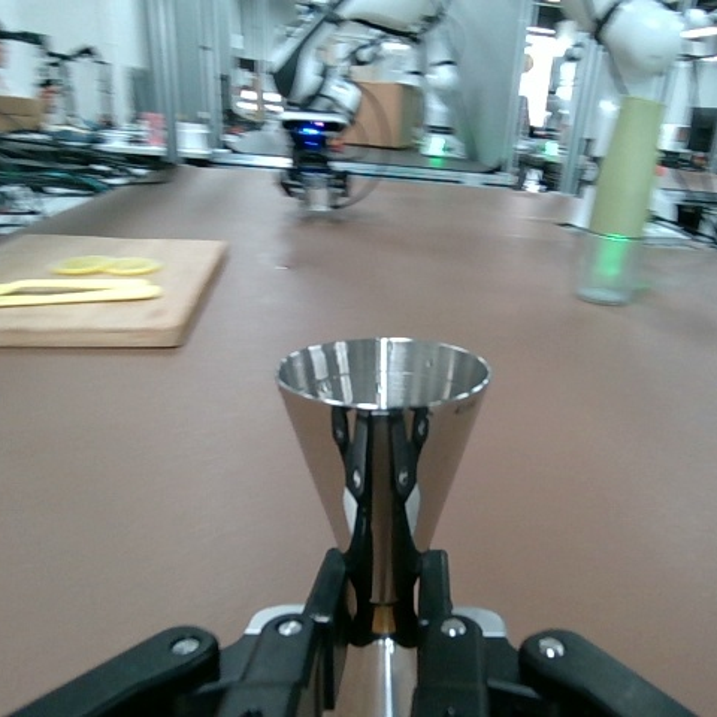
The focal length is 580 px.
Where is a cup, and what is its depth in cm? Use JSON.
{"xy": [607, 265], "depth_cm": 70.1}
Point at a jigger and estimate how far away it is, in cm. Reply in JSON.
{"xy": [381, 410], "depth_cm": 11.7}
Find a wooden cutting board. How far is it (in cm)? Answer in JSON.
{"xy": [153, 321], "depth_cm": 47.8}
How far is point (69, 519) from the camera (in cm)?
27.9
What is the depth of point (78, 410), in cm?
37.2
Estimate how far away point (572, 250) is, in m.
1.018
